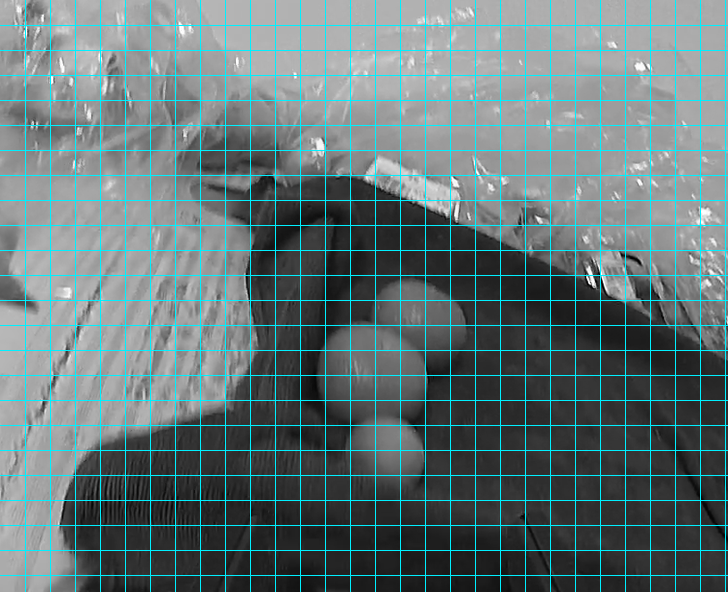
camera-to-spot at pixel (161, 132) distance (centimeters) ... 28.7
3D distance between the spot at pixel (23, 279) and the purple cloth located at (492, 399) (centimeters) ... 20.7
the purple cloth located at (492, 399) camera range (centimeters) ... 26.2
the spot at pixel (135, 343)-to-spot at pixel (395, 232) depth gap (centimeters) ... 11.2
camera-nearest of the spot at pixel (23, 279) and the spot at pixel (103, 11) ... spot at pixel (23, 279)
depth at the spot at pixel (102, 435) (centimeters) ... 17.0
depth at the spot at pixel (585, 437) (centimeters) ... 26.8
